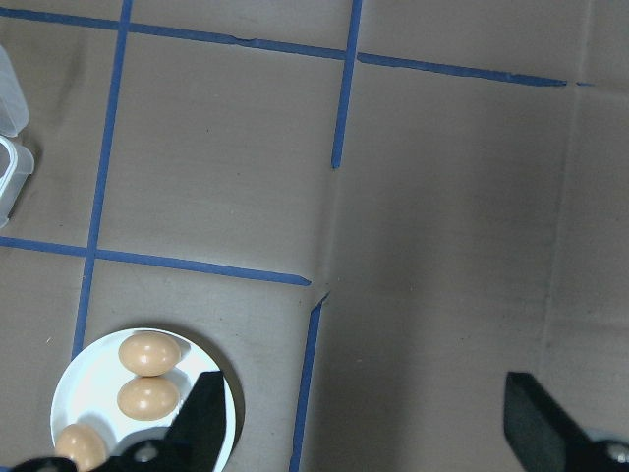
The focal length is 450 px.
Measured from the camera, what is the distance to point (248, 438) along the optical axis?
463 mm

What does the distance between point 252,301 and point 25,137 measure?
0.292m

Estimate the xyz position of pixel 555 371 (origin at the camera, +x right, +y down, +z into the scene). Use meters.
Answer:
(0.239, 0.136, 0.459)

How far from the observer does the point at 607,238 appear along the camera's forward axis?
1.512 ft

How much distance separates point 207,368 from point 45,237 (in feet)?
0.710

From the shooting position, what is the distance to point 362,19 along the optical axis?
470mm

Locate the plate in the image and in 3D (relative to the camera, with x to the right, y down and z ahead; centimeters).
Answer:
(98, 370), at (-22.3, 13.5, 46.0)

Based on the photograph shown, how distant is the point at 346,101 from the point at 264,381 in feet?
0.977

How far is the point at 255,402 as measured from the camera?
0.463 meters

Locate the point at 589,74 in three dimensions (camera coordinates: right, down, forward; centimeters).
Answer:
(27.7, -16.6, 46.5)

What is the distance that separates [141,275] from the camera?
1.535 feet

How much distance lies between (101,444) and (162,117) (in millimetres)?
334

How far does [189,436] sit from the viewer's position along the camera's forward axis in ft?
0.357

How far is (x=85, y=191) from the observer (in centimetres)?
47.0

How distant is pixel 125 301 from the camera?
468mm

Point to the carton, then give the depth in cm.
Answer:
[10,147], 44.0 cm

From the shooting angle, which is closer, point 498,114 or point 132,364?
point 132,364
